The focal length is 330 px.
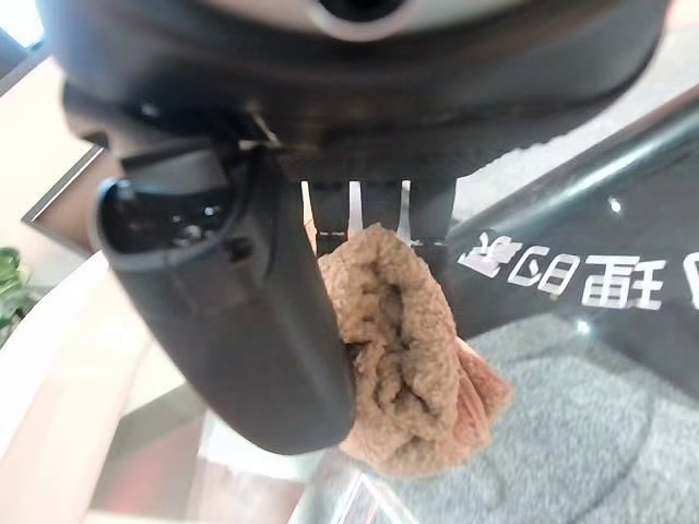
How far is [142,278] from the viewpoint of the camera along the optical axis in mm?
48

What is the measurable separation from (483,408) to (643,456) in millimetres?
121

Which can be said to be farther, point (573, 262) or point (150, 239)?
point (573, 262)

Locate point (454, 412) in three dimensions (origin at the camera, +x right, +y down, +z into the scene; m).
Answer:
(0.027, 0.036, 0.085)

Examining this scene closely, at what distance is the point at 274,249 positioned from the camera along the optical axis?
0.05 meters

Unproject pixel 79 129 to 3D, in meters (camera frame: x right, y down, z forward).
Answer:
(-0.042, -0.023, 0.051)

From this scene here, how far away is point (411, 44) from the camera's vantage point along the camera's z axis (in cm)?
4.2

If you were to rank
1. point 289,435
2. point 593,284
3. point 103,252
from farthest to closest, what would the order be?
1. point 593,284
2. point 289,435
3. point 103,252

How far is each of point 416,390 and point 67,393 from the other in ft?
0.96

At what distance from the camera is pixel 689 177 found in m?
0.15

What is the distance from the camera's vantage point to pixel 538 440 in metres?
0.15

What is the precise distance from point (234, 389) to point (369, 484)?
0.12 metres

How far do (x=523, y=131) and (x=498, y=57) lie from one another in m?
0.01

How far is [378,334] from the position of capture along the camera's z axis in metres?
0.09

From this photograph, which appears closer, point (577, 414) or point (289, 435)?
point (289, 435)

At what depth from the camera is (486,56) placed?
0.04 meters

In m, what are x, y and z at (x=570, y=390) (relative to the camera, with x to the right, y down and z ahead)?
(0.110, 0.058, 0.162)

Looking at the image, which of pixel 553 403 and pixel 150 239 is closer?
pixel 150 239

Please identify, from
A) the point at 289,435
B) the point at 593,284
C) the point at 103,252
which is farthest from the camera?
the point at 593,284

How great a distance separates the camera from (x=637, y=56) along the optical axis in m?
0.04

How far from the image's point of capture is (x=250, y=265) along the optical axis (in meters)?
0.05

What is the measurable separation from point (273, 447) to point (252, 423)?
0.01 metres

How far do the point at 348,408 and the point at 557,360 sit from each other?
13.2 cm
